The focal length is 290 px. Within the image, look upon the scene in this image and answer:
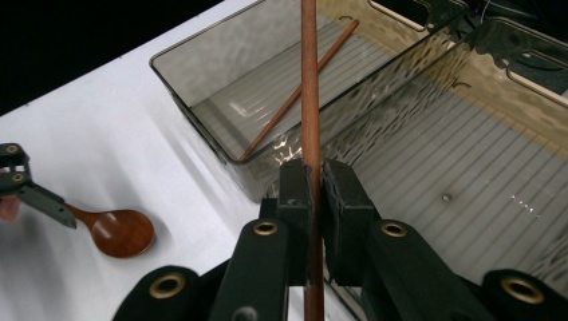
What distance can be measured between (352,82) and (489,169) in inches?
6.27

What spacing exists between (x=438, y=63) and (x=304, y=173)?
0.208 metres

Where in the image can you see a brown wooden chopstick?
(308, 80)

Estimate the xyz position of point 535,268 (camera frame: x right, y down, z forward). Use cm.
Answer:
(18.7, 7.9, 21.5)

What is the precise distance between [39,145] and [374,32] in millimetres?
419

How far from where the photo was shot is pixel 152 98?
350mm

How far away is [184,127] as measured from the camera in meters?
0.321

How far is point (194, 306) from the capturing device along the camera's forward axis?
0.054m

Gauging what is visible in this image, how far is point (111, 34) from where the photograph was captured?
0.460 m

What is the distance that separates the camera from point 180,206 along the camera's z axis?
27.1cm

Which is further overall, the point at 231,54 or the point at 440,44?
the point at 231,54

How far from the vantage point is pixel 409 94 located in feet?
0.793

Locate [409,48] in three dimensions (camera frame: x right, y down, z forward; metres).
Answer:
(0.106, -0.095, 0.243)

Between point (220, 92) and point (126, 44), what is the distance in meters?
0.247

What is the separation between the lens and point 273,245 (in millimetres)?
64

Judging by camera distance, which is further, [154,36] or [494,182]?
[154,36]

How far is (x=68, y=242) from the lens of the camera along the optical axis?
26.4cm

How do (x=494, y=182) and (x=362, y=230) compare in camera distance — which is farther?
(x=494, y=182)
